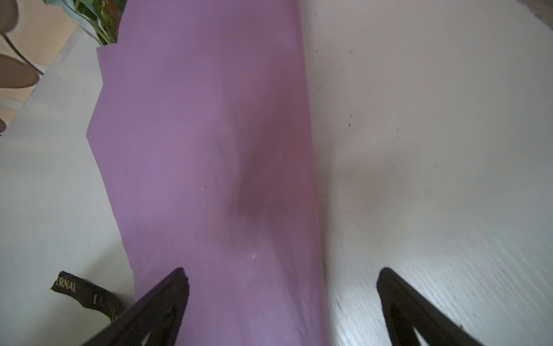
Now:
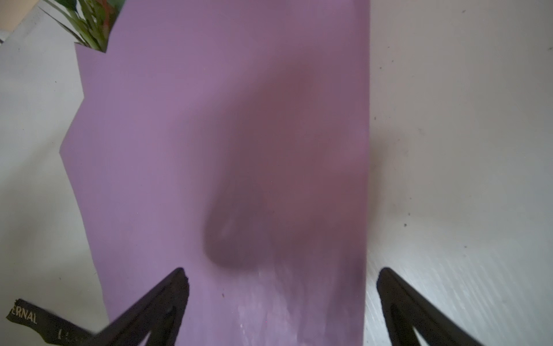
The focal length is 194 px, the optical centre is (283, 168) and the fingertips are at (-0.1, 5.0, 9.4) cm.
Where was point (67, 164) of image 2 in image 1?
[94, 148]
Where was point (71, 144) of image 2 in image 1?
[96, 128]
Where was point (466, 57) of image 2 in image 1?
out of view
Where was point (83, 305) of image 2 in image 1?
[114, 272]
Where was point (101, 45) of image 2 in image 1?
[114, 40]
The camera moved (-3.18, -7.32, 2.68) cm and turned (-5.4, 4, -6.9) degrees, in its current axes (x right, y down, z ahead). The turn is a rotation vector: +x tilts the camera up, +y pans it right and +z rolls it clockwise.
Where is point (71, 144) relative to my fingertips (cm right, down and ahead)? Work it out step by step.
Match in image 1: (96, 128)
Lens distortion: small
Without the rotation = (96, 128) rotated by (5.4, -4, 6.9) degrees = (69, 79)
Disparity in y = 79 - 144 = -65 px
Pixels from centre = 79 - 168 = -89 px
Depth = (focal length * move down - pixels from centre * move ahead) / disparity = (194 * (-7.32) - (-89) * 2.68) / (-65) = (-1420.08 - (-238.52)) / (-65) = -1181.56 / (-65) = 18.2 cm
Right of the camera: about -20.0 cm
Down from the camera: about -2.1 cm
From the fingertips = (right, down, depth) - fingertips = (-20.0, -2.1, 18.2) - (-0.1, 5.0, 9.4) = (-19.9, -7.1, 8.8) cm
If I closed now, would that point be between the fingertips? no
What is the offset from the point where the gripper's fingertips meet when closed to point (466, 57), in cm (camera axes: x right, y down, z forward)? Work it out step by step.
Match in image 1: out of view, so can't triangulate
Estimated depth: about 11.4 cm
Right of the camera: about 10.8 cm
Down from the camera: about -6.1 cm
From the fingertips = (right, down, depth) - fingertips = (10.8, -6.1, 11.4) - (-0.1, 5.0, 9.4) = (10.9, -11.1, 2.0) cm
If I closed now, would that point be between the fingertips? no
